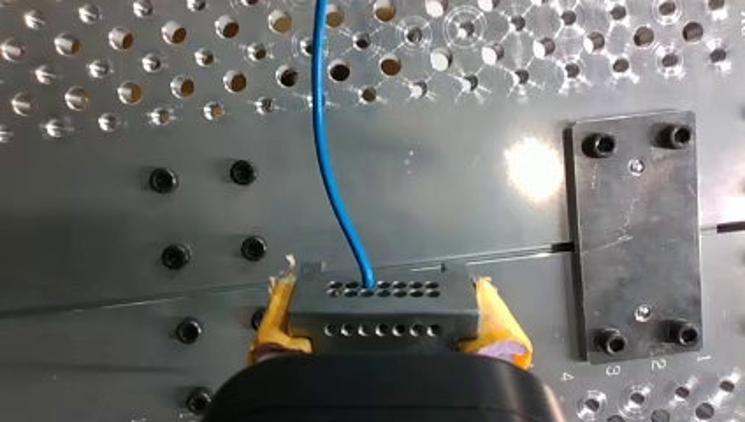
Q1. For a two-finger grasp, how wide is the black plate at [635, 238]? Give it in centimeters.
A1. Around 5.1 centimetres, I'd say.

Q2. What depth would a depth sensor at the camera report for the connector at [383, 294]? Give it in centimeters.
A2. About 11.9 centimetres from the camera.

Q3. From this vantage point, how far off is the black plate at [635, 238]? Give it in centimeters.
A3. Roughly 21.4 centimetres from the viewpoint.

